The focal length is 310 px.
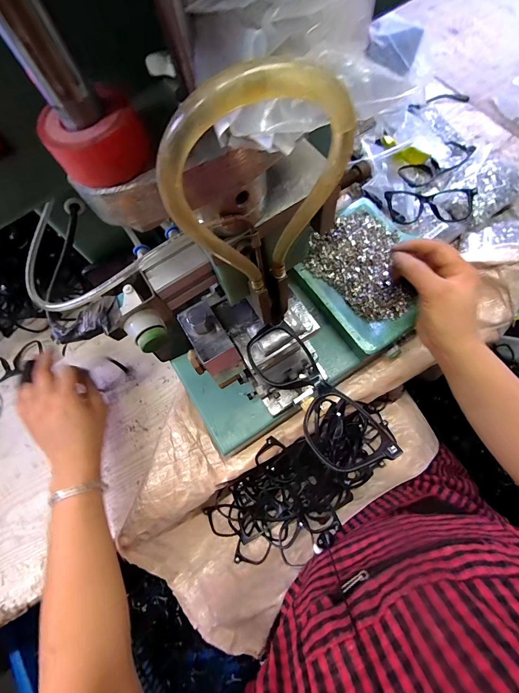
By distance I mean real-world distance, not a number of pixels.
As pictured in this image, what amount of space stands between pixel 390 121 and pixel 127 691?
2.655 feet

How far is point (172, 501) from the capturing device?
402 mm

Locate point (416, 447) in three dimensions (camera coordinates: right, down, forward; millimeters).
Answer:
(244, 157, 485)

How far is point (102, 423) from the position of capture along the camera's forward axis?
1.299 ft

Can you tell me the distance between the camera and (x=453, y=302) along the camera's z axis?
306 mm

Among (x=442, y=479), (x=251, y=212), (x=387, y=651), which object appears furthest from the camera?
(x=442, y=479)

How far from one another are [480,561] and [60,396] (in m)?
0.429

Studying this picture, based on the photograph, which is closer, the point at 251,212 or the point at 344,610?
the point at 251,212

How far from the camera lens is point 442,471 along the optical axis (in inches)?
18.75

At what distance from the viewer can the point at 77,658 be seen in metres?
0.267

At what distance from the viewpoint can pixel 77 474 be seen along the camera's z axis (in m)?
0.351

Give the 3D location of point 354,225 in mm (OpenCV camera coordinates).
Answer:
(130, -166, 428)

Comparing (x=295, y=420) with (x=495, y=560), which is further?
(x=295, y=420)

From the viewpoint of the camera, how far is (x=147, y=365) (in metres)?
0.477

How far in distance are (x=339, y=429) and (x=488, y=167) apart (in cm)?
49.2

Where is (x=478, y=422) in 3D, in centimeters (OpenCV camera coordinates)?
(23.9, 8.3, 34.0)

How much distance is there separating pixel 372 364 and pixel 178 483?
308 millimetres

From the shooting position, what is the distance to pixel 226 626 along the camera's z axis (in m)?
0.430

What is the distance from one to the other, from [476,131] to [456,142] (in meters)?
0.116

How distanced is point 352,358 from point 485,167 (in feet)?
1.342

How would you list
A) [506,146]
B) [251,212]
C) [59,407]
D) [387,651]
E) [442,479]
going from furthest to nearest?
1. [506,146]
2. [442,479]
3. [59,407]
4. [387,651]
5. [251,212]

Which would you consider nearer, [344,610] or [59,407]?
[344,610]

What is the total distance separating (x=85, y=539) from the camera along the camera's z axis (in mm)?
330
